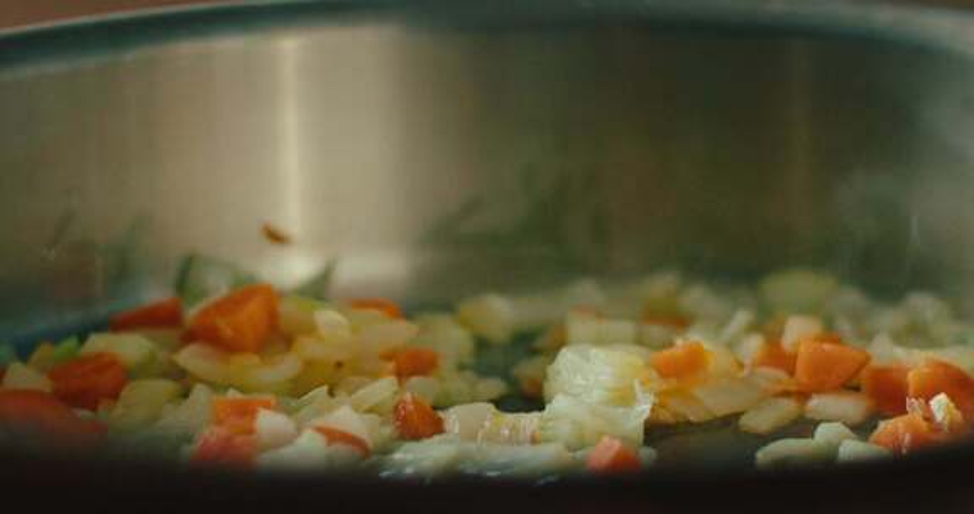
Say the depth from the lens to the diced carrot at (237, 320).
44.1 centimeters
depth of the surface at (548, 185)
48.5 centimeters
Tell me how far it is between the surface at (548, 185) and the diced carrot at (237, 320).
7.5 centimeters
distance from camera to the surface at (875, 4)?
48.9 centimeters
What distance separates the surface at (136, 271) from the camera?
47.3 centimeters
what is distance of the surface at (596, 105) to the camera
48.8 centimeters
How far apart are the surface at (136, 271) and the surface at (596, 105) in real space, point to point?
9.3 centimeters
